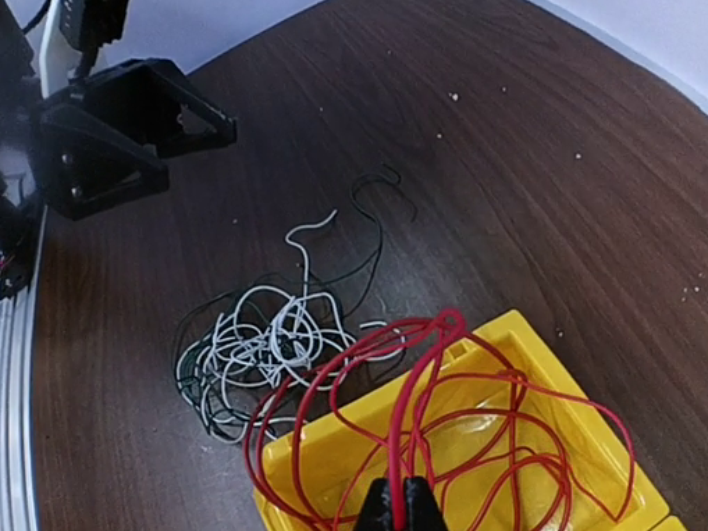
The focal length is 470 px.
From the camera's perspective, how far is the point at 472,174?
0.365 meters

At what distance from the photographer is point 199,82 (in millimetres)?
620

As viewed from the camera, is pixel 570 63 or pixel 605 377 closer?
pixel 605 377

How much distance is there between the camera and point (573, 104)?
1.216 ft

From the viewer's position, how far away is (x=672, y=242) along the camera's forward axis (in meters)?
0.275

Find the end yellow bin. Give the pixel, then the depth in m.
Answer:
(309, 464), 0.234 m

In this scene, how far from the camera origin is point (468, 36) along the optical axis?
0.474 meters

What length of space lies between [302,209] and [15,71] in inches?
10.20

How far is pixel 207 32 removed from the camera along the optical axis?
667 millimetres

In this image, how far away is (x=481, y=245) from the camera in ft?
1.078

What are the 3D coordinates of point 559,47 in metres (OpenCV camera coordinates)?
(0.210, -0.224, 0.418)

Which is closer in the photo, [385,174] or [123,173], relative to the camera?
[123,173]

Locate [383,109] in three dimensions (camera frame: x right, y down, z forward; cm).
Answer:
(2.8, -15.3, 44.6)

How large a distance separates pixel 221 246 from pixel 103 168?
7.33 inches

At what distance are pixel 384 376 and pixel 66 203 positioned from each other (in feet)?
0.728

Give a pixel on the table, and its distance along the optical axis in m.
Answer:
(565, 195), 0.326 m

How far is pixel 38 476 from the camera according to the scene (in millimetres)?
347

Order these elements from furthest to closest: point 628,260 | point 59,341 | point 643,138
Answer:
point 59,341
point 643,138
point 628,260

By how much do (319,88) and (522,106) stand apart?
0.229 m

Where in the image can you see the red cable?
(411, 433)
